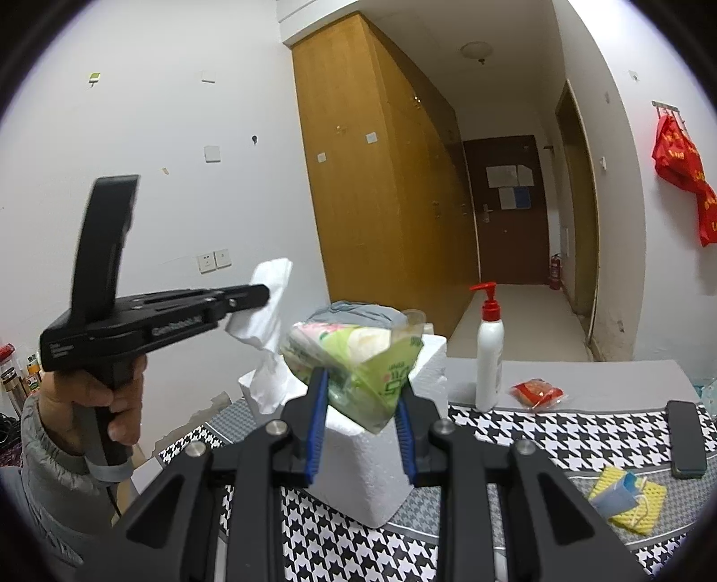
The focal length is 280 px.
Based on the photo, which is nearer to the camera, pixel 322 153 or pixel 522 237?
pixel 322 153

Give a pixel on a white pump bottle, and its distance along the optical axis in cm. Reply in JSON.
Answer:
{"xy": [490, 358], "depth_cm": 35.2}

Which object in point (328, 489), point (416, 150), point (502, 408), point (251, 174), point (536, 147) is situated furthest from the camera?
point (536, 147)

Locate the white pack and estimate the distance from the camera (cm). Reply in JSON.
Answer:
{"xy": [265, 314], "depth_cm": 21.3}

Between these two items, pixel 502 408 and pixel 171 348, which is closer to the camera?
pixel 502 408

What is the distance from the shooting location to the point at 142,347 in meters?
0.109

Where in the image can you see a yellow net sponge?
[653, 507]

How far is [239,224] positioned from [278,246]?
28.0cm

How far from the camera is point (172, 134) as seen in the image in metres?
0.847

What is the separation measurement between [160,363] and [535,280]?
4.066m

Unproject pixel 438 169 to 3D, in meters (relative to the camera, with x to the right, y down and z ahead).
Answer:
(0.681, -1.151, 2.073)

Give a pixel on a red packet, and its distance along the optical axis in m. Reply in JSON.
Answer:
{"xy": [537, 390], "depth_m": 0.359}

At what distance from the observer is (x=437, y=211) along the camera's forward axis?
199.3 cm

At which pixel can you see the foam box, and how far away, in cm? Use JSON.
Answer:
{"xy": [372, 470], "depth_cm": 19.4}

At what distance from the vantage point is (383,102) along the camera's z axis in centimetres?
124.2

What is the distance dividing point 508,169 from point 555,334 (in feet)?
7.644

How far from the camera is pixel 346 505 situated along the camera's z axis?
0.232 meters

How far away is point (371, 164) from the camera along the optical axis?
4.564 feet

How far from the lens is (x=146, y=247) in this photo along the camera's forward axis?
851 millimetres

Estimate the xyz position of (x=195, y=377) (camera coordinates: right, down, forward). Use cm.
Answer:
(-74.2, 32.8, 105.5)

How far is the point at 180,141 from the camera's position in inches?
35.20

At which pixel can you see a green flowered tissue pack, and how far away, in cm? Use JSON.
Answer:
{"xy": [359, 354], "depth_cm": 10.8}

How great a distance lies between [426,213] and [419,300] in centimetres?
61.4
